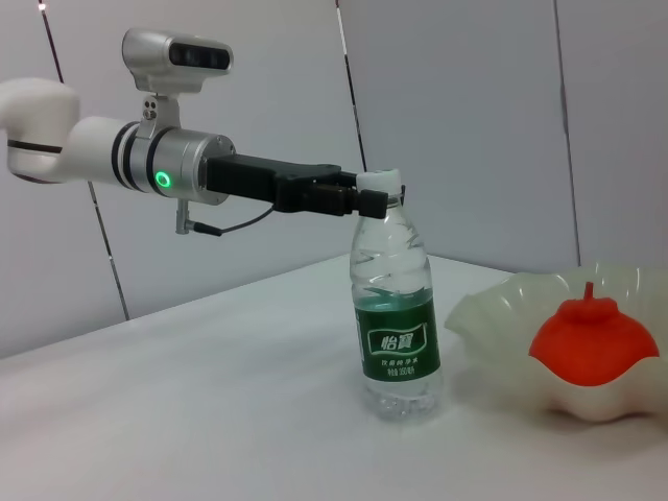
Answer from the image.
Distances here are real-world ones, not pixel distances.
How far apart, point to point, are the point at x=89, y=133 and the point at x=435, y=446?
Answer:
362mm
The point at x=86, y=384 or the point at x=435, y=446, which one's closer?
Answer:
the point at x=435, y=446
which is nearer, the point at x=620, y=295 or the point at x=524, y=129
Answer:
the point at x=620, y=295
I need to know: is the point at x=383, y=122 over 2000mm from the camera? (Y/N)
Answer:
N
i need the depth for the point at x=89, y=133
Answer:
515mm
